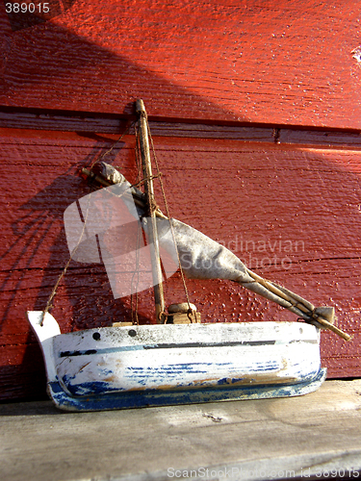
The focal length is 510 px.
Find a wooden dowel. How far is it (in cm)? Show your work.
Location: (151, 211)
Edges: (140, 99), (161, 322)
Span in the image = sqrt((161 - 140)^2 + (322 - 99)^2) = 224 px
True span ≈ 13.9 cm
Depth = focal length * true span / span in the image = 510 * 13.9 / 224 = 31.6 cm
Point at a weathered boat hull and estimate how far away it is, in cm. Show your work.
Location: (178, 364)
Edges: (45, 364), (320, 361)
Span in the image = sqrt((320 - 45)^2 + (364 - 361)^2) = 275 px
True span ≈ 14.1 cm
Depth = focal length * true span / span in the image = 510 * 14.1 / 275 = 26.1 cm
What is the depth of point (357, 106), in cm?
37.7
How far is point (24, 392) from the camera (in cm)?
29.4
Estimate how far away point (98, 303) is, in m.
0.31
